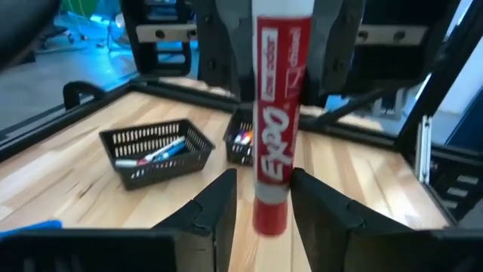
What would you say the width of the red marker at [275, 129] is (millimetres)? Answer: The red marker at [275, 129]: about 17 millimetres.
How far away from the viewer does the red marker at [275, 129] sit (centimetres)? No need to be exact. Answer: It's 9 centimetres away.
